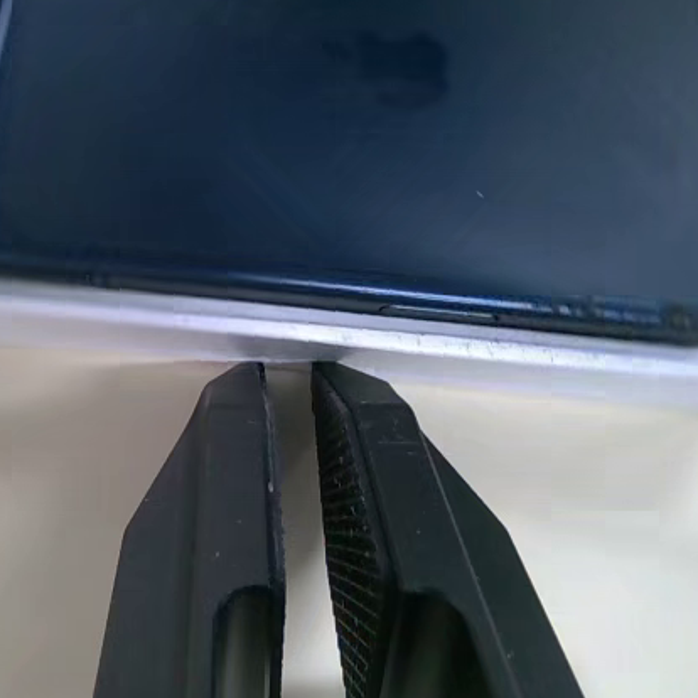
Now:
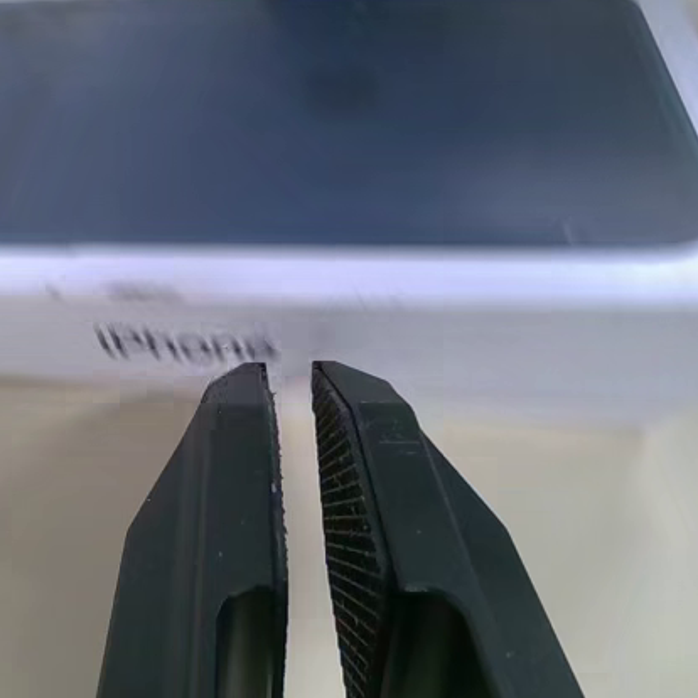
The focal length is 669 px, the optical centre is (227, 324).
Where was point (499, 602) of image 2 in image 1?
on the gripper
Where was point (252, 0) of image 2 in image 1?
out of view
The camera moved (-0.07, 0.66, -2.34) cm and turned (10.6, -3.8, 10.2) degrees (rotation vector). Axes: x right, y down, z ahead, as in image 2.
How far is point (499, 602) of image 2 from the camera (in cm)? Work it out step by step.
Same point in image 1: it moves with the camera, so can't triangulate
Depth ≈ 5.8 cm
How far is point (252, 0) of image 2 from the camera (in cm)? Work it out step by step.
Same point in image 1: out of view, so can't triangulate
Depth ≈ 13.8 cm
